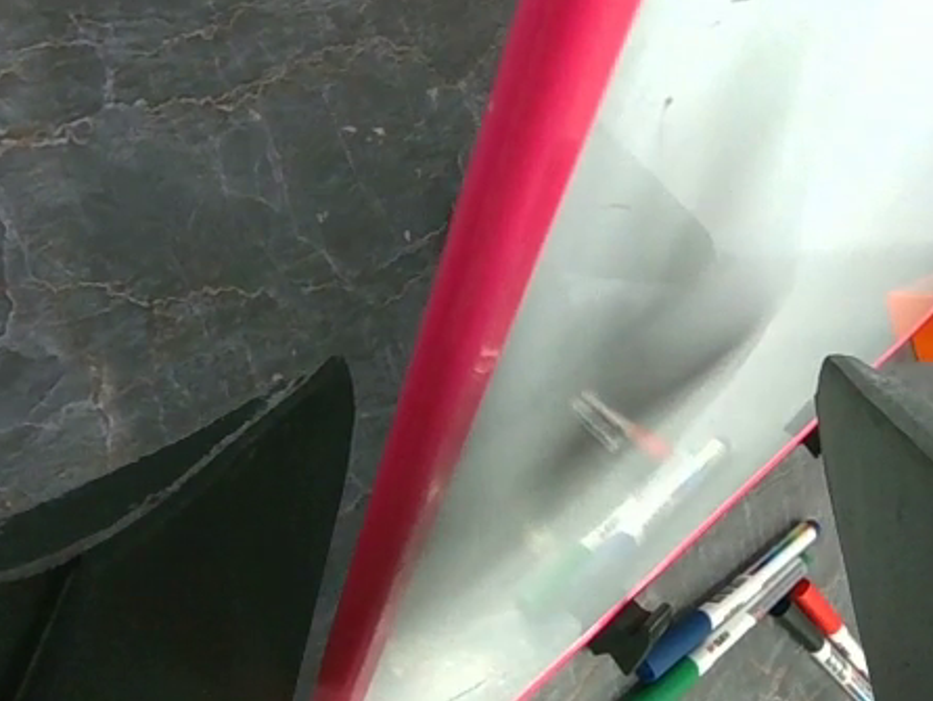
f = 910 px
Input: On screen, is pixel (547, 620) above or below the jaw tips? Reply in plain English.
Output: In the image, pixel (547, 620) is below the jaw tips.
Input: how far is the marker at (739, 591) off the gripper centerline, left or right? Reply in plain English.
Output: 6.4 cm to the right to line up with the marker at (739, 591).
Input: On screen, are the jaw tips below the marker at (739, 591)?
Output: No.
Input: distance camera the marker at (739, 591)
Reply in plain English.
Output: 38.8 cm, roughly.
